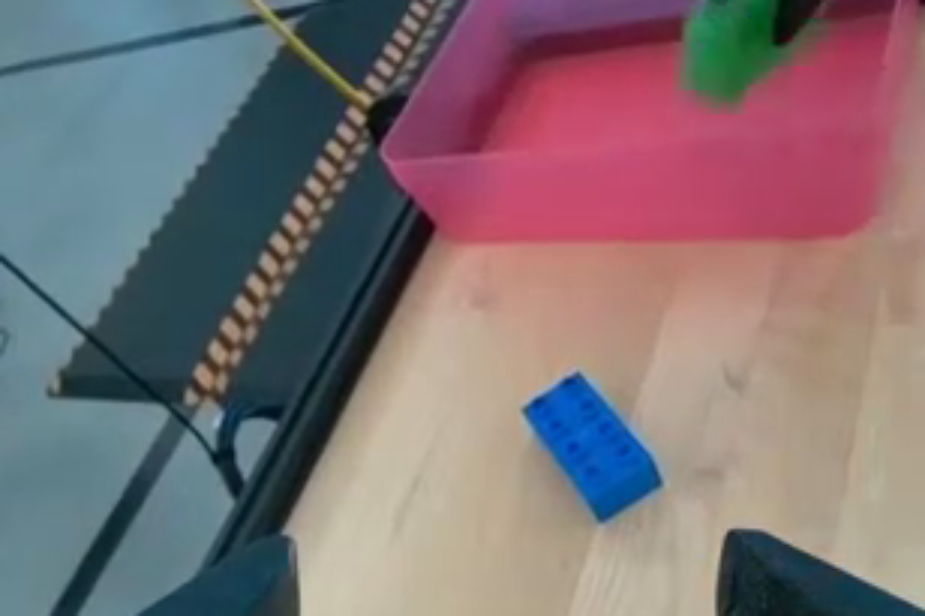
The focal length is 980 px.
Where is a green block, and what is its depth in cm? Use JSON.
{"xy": [737, 37], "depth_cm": 42.0}
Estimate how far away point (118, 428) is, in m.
2.05
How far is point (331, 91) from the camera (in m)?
2.57
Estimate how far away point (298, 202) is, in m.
2.28
